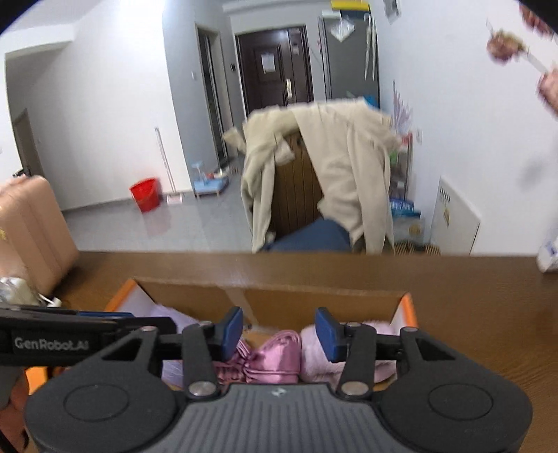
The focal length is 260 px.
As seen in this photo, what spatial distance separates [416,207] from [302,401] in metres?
1.653

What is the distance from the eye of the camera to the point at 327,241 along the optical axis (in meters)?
0.750

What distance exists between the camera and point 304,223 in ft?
3.000

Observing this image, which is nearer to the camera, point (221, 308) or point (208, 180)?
point (221, 308)

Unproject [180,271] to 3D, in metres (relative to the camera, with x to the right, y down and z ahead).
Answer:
(-0.170, 0.035, 0.417)

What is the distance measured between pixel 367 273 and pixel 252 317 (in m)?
0.180

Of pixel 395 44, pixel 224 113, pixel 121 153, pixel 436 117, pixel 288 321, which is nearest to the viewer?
pixel 288 321

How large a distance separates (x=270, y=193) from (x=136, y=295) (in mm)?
637

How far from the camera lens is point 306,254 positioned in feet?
1.363

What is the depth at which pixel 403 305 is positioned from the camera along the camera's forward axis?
22.7 centimetres

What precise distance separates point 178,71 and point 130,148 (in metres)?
0.989

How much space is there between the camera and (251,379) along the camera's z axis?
0.713ft

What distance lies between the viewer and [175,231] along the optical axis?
2113mm

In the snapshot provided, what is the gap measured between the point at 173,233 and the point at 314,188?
1610 mm

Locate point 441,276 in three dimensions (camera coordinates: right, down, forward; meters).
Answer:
(0.241, 0.038, 0.334)

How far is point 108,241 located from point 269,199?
2.086m

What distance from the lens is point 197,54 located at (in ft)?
7.530

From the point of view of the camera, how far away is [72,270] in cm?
45.9

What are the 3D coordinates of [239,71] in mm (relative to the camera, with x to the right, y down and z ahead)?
(-694, -3011, 3551)

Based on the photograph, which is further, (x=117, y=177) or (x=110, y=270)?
(x=117, y=177)

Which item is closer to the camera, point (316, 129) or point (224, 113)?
point (316, 129)

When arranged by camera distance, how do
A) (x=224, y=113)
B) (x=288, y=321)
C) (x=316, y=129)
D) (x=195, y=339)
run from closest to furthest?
(x=195, y=339)
(x=288, y=321)
(x=316, y=129)
(x=224, y=113)

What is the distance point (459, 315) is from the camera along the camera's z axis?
0.272 metres
